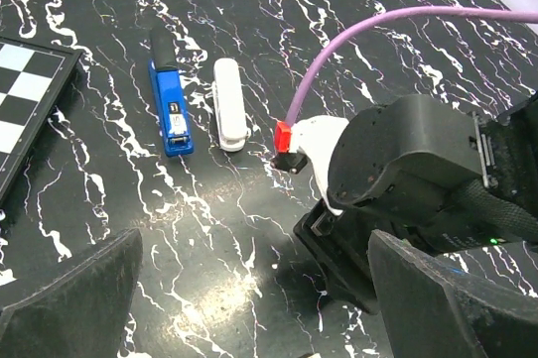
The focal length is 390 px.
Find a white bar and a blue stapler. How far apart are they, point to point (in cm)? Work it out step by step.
White bar: pixel (230, 103), depth ≈ 44.1 cm
Blue stapler: pixel (170, 100), depth ≈ 43.2 cm
Gap across the image ≈ 6.7 cm
Depth gap = 44.1 − 43.2 = 0.9 cm
Distance = √(gap across the image² + depth gap²) = √(6.7² + 0.9²) = 6.8 cm
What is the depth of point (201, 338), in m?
0.36
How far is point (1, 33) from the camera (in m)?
0.47
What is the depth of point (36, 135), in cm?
41.4
